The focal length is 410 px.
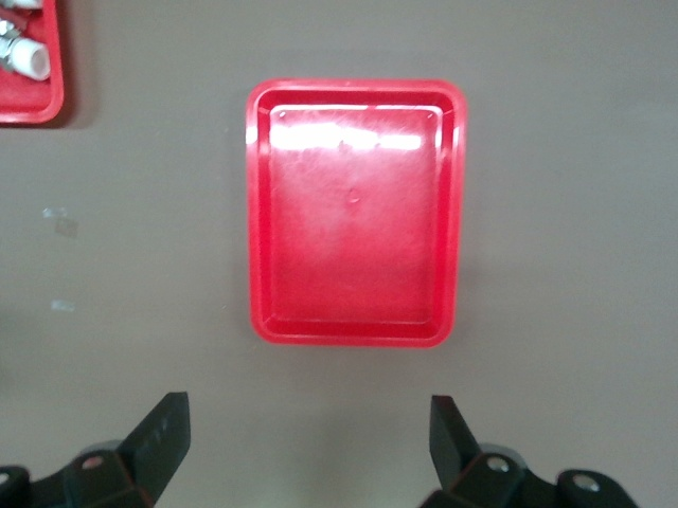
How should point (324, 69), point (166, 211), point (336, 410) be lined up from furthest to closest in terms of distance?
point (336, 410) > point (166, 211) > point (324, 69)

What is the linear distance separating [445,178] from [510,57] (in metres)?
0.166

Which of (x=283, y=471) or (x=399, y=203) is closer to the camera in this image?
(x=399, y=203)

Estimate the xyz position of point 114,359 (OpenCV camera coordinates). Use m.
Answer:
(-0.328, 0.150, 0.588)

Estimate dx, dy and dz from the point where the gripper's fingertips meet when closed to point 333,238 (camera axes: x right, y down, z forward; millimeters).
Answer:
(-1, -82, 382)

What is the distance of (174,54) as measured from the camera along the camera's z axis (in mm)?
515

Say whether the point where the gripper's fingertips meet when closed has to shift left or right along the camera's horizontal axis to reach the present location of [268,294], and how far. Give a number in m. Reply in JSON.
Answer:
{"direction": "left", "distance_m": 0.088}

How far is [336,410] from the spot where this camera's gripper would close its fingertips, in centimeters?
45.4

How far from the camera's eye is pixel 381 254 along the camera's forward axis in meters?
0.547

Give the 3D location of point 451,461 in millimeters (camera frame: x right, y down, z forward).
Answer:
(33, 62, 122)

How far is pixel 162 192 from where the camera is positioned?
54.5 cm

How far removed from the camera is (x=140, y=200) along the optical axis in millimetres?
548

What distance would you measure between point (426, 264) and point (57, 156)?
0.513 meters

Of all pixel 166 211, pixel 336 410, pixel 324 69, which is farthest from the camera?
pixel 336 410

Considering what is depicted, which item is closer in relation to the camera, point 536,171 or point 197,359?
point 536,171

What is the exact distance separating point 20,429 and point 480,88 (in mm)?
814

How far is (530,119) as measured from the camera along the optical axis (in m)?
0.512

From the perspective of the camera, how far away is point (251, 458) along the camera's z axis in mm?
607

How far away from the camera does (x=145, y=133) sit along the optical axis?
53.3cm

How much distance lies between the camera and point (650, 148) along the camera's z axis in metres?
0.513

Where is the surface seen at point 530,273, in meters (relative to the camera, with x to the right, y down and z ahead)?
(0.251, 0.024, 0.545)

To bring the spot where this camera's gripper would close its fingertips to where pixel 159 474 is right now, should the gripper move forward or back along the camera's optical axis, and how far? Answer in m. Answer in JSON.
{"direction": "back", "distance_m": 0.038}

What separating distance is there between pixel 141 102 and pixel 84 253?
22.2 cm

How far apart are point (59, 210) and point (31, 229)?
5.1 centimetres

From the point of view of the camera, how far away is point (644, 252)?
53.5 cm

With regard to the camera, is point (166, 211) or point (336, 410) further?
point (336, 410)

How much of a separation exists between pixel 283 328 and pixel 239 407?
0.149 m
